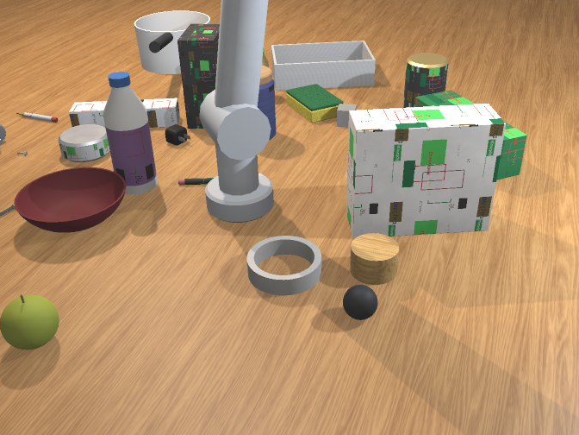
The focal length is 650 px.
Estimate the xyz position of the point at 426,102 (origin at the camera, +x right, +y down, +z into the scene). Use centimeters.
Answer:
(23.3, -19.5, 109.5)

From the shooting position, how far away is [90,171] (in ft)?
3.216

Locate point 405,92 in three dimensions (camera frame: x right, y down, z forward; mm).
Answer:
(213, -228, 1186)

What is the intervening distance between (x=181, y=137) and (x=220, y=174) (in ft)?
0.789

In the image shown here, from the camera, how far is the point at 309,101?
1213 millimetres

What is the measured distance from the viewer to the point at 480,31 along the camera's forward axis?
1650mm

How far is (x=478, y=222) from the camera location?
2.885 ft

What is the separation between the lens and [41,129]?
120.4 centimetres

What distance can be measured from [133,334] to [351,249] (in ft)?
0.907

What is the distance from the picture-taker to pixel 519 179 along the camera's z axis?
1.004 m

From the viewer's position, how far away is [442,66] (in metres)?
1.135

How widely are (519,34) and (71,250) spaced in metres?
1.257

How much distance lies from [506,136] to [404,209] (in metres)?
0.237

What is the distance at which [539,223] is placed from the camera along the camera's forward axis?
35.49 inches

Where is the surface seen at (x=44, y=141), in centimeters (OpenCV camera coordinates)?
(-44.1, -13.7, 116.3)

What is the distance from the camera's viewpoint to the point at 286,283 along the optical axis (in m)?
0.772
